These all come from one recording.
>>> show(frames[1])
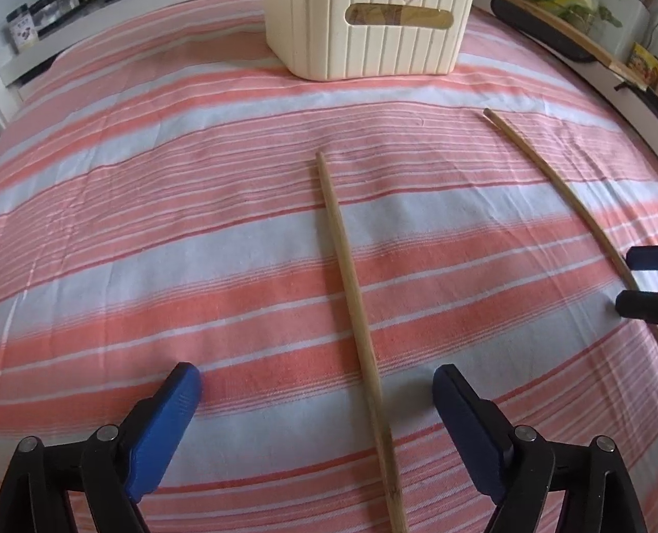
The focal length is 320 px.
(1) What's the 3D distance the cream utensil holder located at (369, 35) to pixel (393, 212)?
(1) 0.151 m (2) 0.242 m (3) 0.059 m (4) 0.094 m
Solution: (1)
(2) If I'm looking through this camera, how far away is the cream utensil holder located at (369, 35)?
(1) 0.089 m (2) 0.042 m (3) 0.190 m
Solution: (3)
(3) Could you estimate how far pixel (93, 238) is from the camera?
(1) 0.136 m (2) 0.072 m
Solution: (1)
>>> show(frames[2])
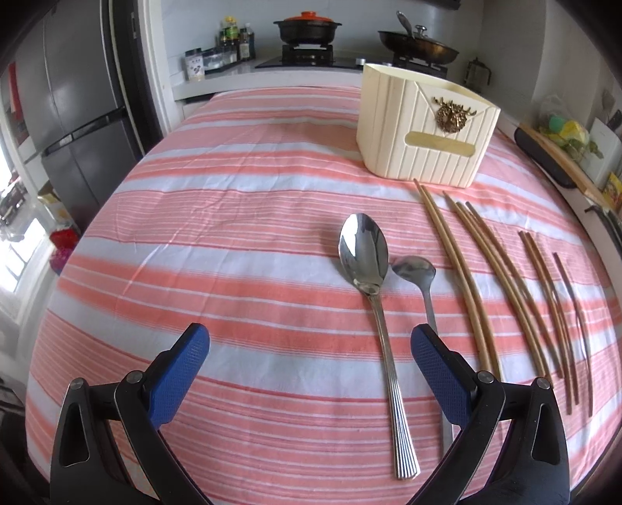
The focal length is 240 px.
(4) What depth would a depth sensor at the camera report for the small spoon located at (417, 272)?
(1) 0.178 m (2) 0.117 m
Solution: (1)
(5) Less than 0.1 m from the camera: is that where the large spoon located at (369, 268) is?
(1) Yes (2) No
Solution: (2)
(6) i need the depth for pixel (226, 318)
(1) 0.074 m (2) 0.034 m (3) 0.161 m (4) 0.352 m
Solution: (3)
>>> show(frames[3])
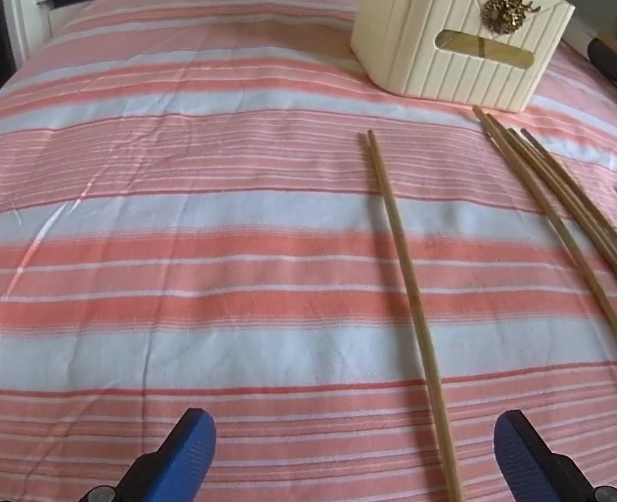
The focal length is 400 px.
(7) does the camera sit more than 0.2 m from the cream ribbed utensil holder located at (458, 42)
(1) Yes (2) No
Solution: (1)
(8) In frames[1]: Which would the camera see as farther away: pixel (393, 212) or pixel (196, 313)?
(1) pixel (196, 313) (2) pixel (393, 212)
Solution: (2)
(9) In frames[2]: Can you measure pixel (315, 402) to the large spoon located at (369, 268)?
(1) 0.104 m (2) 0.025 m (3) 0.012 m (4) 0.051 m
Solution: (1)
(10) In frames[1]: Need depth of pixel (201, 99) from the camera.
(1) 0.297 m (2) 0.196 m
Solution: (2)
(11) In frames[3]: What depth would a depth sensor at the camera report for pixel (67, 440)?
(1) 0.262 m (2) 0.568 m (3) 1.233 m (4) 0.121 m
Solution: (4)
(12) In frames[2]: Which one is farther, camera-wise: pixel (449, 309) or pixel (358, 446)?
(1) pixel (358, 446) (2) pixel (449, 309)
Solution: (2)
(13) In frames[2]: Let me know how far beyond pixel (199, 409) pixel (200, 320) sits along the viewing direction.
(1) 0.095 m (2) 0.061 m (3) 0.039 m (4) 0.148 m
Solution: (3)
